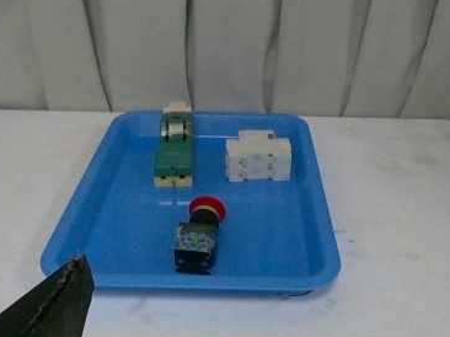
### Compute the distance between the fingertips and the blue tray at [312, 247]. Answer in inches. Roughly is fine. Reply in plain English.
The gap is 15 in.

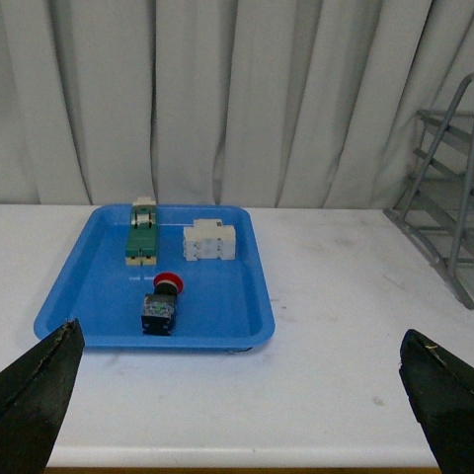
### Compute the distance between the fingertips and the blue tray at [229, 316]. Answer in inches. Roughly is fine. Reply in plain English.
The gap is 16 in.

